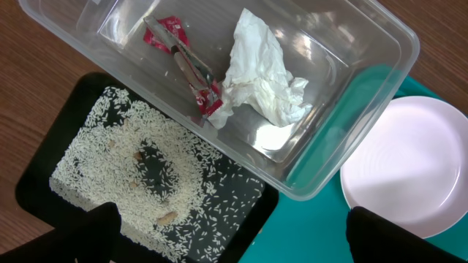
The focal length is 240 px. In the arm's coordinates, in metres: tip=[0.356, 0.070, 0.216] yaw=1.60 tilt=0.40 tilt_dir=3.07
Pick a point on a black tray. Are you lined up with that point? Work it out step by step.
Black tray: pixel (39, 201)
Going straight down, the gripper lands at: (227, 148)
Offset right in the picture ≈ -0.236 m
Offset up in the picture ≈ -0.066 m
Picture right, in the arm's axes = (cos(yaw), sin(yaw)) = (cos(1.60), sin(1.60)) = (-0.029, 1.000)
Picture up, in the arm's axes = (-sin(yaw), cos(yaw)) = (-1.000, -0.029)
Move = offset right × picture right + offset up × picture up = -0.236 × (-0.029, 1.000) + (-0.066) × (-1.000, -0.029) = (0.073, -0.234) m
Target = tip + move = (0.356, 0.070) + (0.073, -0.234) = (0.429, -0.164) m
Length of the move = √(0.073² + (-0.234)²) = 0.245 m
Lined up (within 0.02 m)? 0.245 ≥ 0.02, so no
